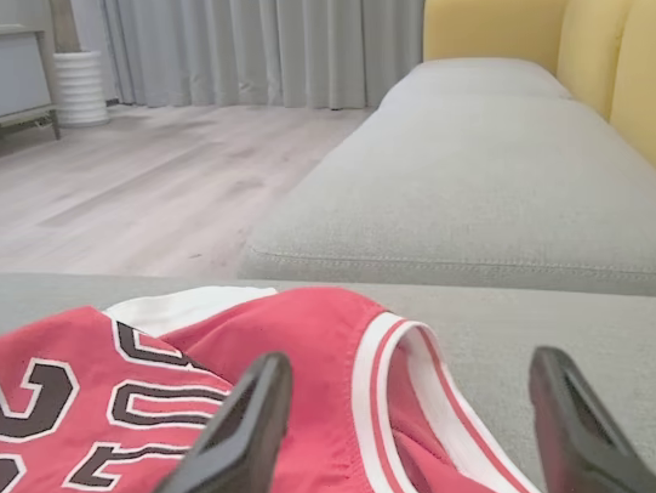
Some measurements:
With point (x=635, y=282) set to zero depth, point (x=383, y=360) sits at -0.3 m.
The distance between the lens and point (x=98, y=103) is 3.4 m.
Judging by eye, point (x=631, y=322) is 0.4 m from the camera.
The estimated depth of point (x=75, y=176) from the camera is 2.4 m.
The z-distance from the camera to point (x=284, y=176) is 2.3 m.
